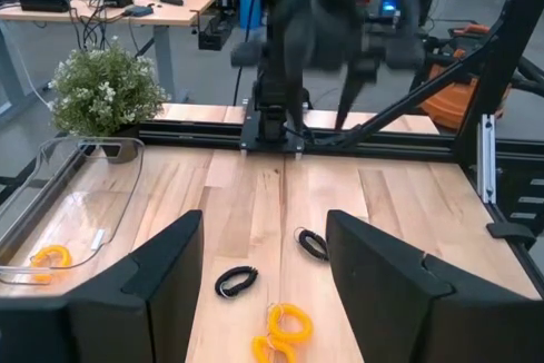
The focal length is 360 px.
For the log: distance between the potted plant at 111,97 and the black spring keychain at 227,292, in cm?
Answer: About 34.8cm
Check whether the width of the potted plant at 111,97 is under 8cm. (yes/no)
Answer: No
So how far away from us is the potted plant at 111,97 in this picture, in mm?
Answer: About 574mm
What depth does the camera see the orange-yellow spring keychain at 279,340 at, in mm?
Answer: About 413mm
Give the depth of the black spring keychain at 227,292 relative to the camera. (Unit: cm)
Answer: About 46.7cm
